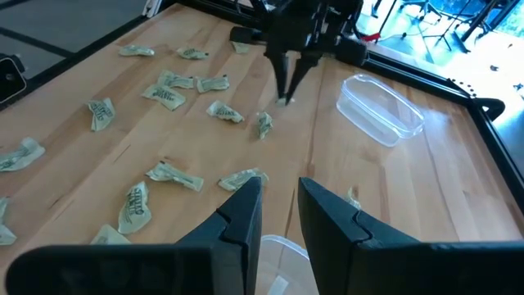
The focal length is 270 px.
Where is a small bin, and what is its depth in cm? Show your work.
Position in the image: (372, 105)
Endpoints: (342, 84), (413, 135)
Span in the image = sqrt((413 - 342)^2 + (135 - 84)^2) = 87 px
Real span: about 14.1 cm
Depth = focal length * real span / span in the image = 270 * 14.1 / 87 = 43.8 cm
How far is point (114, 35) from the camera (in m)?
0.472
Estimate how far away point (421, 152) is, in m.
0.458
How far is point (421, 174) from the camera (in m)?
0.419
